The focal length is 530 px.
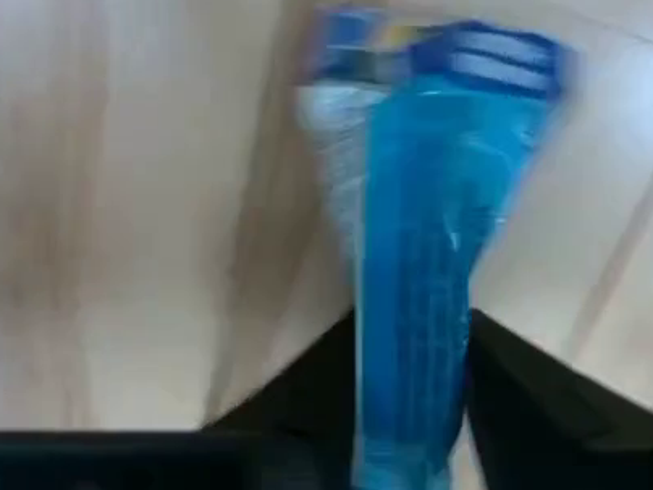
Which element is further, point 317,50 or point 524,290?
point 524,290

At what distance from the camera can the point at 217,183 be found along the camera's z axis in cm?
8.7

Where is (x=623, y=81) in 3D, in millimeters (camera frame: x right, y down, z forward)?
(54, -30, 91)

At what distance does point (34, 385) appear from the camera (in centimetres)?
9.8

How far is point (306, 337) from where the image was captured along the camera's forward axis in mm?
103

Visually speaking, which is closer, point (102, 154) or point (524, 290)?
point (102, 154)

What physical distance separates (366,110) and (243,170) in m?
0.023

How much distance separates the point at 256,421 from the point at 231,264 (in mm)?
35

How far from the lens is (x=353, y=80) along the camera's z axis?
77mm

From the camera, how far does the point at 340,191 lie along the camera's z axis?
0.084 metres

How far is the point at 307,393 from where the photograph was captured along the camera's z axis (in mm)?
69

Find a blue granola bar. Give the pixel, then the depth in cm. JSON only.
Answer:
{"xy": [417, 191], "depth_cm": 7.6}

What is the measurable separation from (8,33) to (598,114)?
9.5 cm

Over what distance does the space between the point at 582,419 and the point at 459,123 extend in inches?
1.67

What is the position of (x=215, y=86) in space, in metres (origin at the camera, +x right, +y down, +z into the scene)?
(-0.017, -0.024, 0.081)

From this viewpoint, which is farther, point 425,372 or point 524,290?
point 524,290

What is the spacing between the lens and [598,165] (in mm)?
98

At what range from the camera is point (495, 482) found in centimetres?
8.2
